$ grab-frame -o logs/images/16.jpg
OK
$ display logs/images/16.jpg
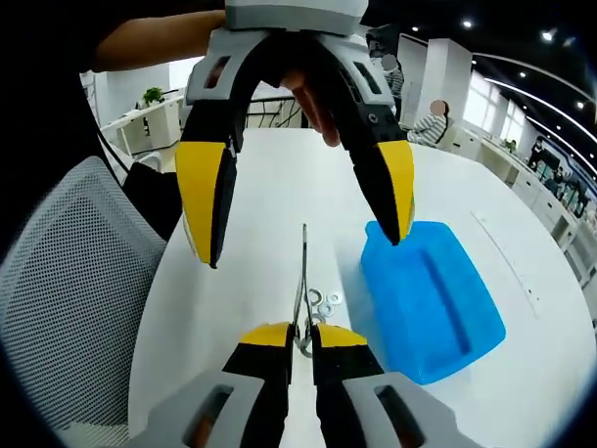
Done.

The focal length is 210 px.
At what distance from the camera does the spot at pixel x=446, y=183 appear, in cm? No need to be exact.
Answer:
44 cm.
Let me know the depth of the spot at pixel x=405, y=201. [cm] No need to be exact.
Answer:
9 cm.
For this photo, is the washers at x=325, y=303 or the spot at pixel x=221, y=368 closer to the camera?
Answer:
The spot at pixel x=221, y=368.
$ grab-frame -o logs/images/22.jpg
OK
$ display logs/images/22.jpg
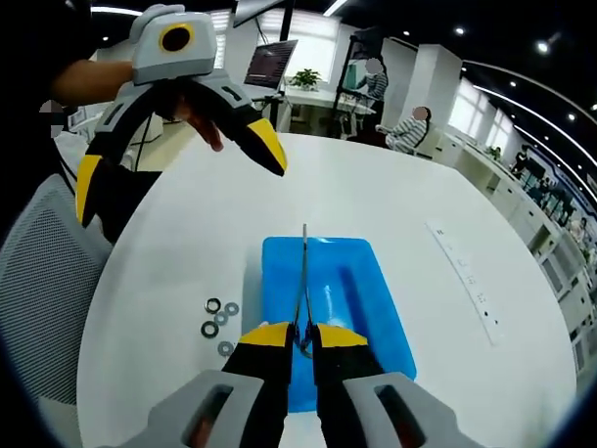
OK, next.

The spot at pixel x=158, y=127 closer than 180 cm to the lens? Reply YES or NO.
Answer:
NO.
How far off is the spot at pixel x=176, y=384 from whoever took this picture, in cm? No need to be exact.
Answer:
12 cm.
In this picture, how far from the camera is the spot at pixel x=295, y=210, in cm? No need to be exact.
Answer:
35 cm.
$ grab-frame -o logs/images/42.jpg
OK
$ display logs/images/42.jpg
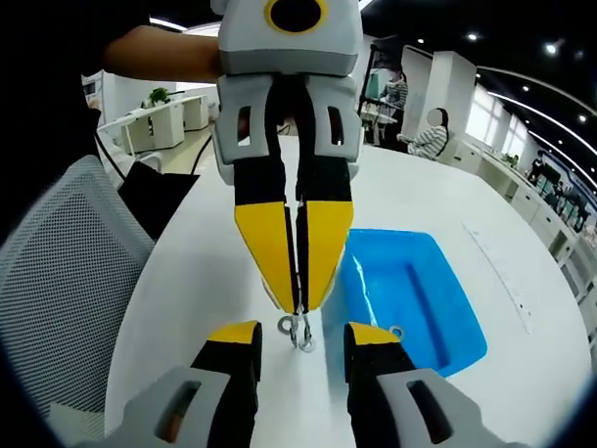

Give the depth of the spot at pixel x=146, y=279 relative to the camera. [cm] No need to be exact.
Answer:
19 cm.
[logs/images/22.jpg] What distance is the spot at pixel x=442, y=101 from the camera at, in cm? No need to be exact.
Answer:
273 cm.
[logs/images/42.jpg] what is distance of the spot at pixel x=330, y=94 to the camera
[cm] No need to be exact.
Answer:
10 cm.
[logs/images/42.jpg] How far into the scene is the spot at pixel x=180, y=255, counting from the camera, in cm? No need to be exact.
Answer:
23 cm.
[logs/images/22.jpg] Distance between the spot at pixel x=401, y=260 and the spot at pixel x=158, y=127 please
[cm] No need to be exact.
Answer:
365 cm.
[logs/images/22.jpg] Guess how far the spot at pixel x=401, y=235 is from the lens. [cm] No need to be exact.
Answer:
34 cm.
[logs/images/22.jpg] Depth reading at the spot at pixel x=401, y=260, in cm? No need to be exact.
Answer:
29 cm.
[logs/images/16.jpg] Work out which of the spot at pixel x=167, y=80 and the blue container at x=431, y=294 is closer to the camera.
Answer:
The blue container at x=431, y=294.
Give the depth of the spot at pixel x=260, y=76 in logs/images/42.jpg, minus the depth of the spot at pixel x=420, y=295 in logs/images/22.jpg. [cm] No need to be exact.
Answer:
-15 cm.
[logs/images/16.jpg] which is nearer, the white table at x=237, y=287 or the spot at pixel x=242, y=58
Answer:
The spot at pixel x=242, y=58.
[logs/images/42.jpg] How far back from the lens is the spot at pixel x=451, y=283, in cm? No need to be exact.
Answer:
17 cm.
